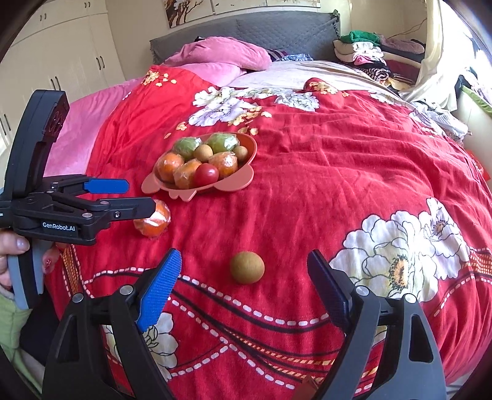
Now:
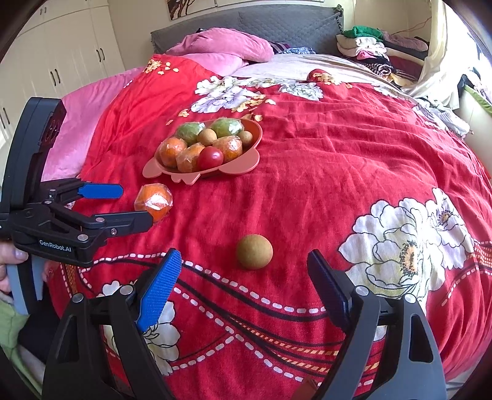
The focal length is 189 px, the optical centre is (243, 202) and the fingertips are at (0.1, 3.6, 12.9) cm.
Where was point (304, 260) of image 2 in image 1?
[294, 275]
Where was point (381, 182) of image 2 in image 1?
[373, 195]
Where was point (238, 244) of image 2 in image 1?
[232, 261]
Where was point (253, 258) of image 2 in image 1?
[245, 274]
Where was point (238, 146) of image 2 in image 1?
[233, 163]
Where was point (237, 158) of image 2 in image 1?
[232, 175]
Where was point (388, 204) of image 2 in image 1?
[380, 218]
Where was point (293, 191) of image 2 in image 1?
[285, 208]
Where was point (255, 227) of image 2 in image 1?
[248, 244]
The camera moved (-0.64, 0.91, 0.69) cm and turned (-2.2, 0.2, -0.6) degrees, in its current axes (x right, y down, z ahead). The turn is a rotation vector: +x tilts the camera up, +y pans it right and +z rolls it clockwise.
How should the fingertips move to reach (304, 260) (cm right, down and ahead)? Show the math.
Match in image 1: (294, 275)
Lens distortion: small
Corrected for the turn = (294, 275) rotated by (2.2, -0.2, 0.6) degrees = (292, 267)
Parallax in x = 292 - 304 = -12 px
Pixels from centre = 292 - 243 = 49 px
Depth = (focal length · move right - pixels from centre · move ahead) / parallax = (189 · (-0.64) - 49 · 0.69) / (-12) = (-120.96 - 33.81) / (-12) = -154.77 / (-12) = 12.9 cm
Right of the camera ≈ 4.4 cm
Down from the camera ≈ 4.2 cm
Offset = (right, down, depth) - fingertips = (4.4, 4.2, 12.9) - (0.1, 3.6, 12.9) = (4.3, 0.6, 0.0) cm
Between the fingers? maybe
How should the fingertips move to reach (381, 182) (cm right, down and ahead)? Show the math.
Match in image 1: (373, 195)
Lens distortion: too large to triangulate
Estimated depth ≈ 14.9 cm
Right of the camera ≈ 13.5 cm
Down from the camera ≈ -2.0 cm
Offset = (right, down, depth) - fingertips = (13.5, -2.0, 14.9) - (0.1, 3.6, 12.9) = (13.4, -5.6, 2.0) cm
Between the fingers? no
